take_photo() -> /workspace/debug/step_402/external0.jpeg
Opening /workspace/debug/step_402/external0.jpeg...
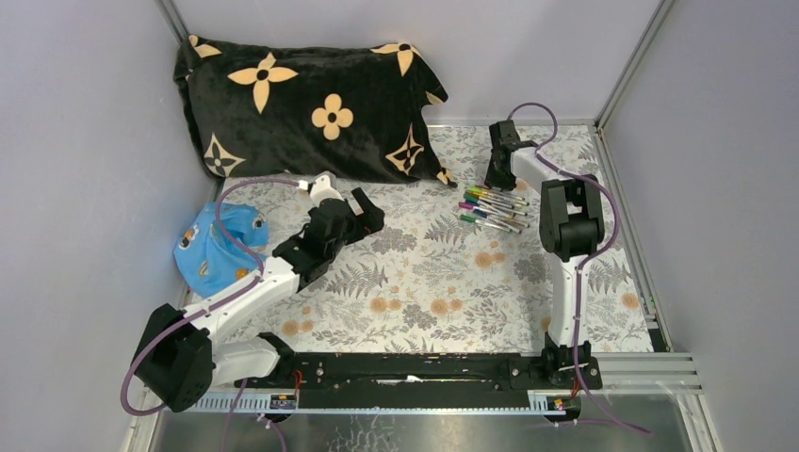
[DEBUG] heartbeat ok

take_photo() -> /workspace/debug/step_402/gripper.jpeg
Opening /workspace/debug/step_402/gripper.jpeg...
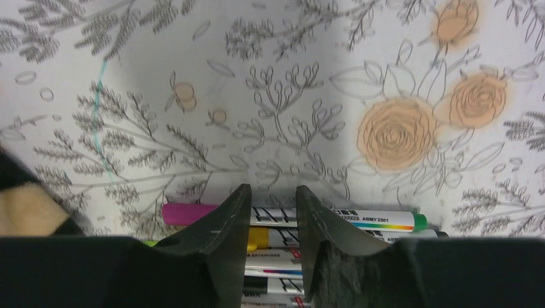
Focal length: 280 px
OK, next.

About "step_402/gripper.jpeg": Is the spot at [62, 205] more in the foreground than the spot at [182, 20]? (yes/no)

no

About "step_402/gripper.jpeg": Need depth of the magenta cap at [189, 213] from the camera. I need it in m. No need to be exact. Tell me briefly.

It's roughly 0.15 meters from the lens.

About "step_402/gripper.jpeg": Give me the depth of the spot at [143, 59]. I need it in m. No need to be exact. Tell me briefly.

0.13 meters, roughly.

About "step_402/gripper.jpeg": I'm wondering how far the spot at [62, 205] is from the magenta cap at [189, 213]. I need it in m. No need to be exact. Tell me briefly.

I get 0.08 meters.

